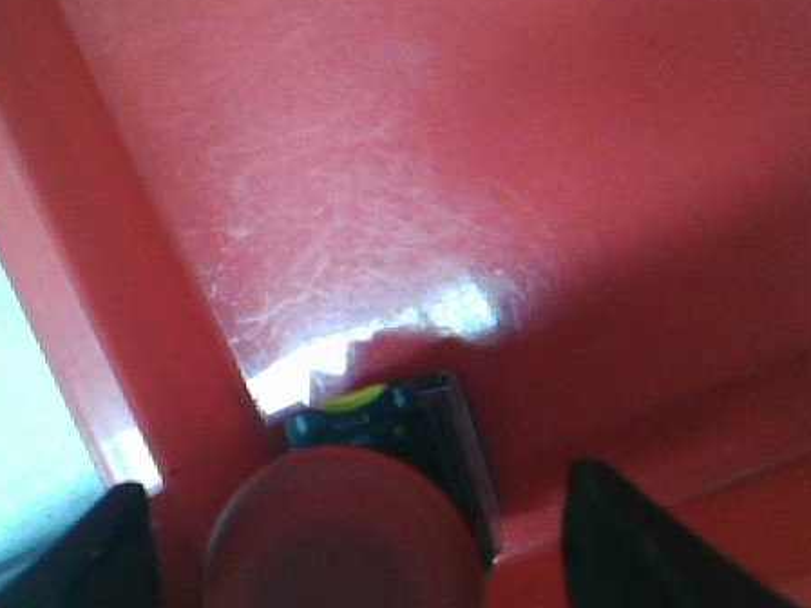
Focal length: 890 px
<question>Tell me the gap between the fingertips and the red tray at (582, 147). Use cm. Answer in a sentence.</question>
<answer>It measures 9.9 centimetres.</answer>
